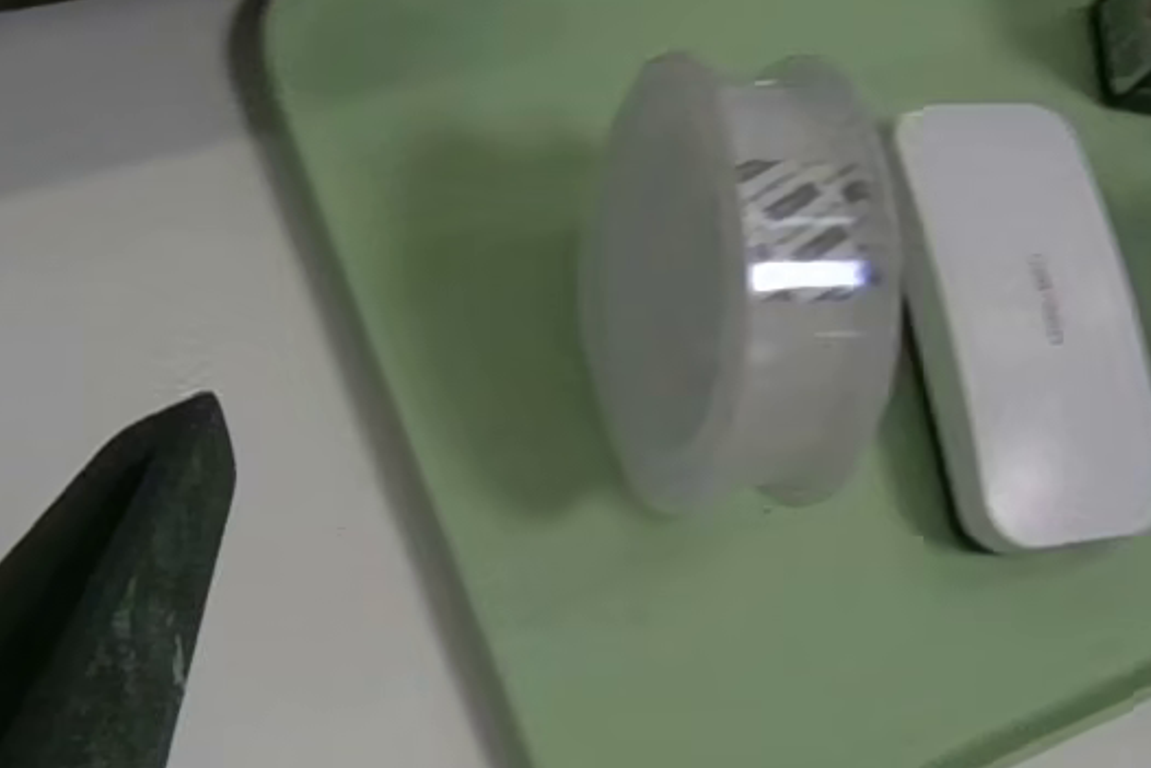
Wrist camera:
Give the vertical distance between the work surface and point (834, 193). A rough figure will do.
Roughly 100 millimetres.
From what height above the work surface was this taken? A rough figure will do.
Roughly 341 millimetres.
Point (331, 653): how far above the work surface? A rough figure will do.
Roughly 0 millimetres.
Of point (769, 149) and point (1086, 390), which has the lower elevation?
Point (1086, 390).
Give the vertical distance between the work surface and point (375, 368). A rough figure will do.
Roughly 0 millimetres.
